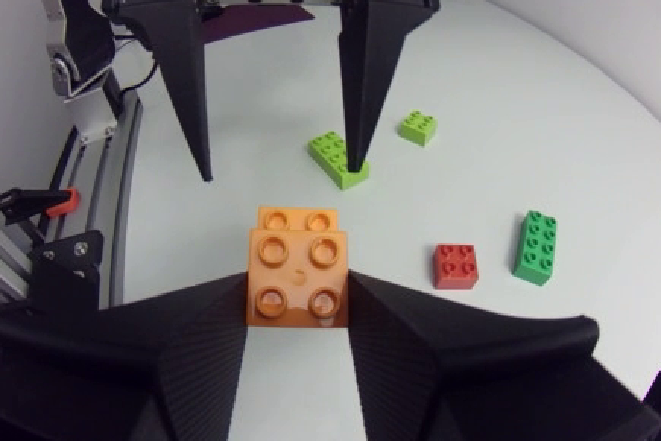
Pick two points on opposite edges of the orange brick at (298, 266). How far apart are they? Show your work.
Physical size ≈ 3.2 cm
Edges: (296, 327), (300, 231)
Size in the image = √((300 - 296)² + (327 - 231)²) = 96 px
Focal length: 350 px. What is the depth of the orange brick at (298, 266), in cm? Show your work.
Distance = focal length · physical size / size in the image = 350 · 3.2 / 96 = 11.7 cm
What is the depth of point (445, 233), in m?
0.283
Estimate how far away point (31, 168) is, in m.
1.406
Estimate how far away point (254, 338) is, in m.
0.237
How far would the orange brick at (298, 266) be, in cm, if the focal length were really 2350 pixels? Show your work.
Distance = focal length · physical size / size in the image = 2350 · 3.2 / 96 = 78.3 cm
